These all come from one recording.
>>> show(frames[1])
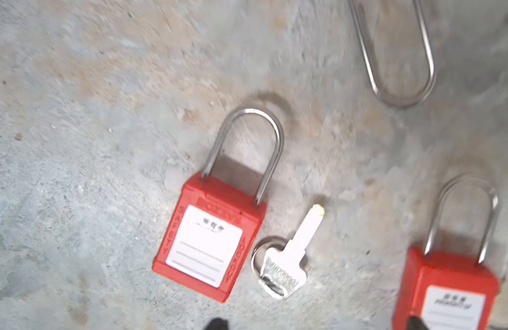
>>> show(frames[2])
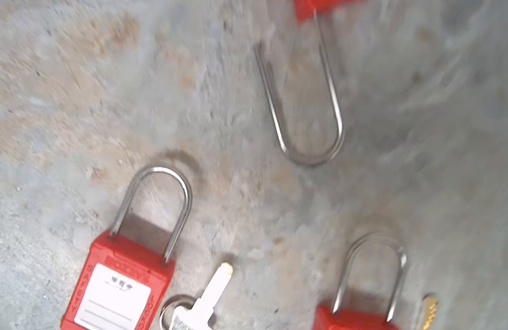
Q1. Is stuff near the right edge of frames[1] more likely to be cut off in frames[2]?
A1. no

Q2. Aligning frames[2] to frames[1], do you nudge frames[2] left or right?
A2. right

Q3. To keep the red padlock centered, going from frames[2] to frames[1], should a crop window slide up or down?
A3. up

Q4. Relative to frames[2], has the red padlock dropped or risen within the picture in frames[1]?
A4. risen

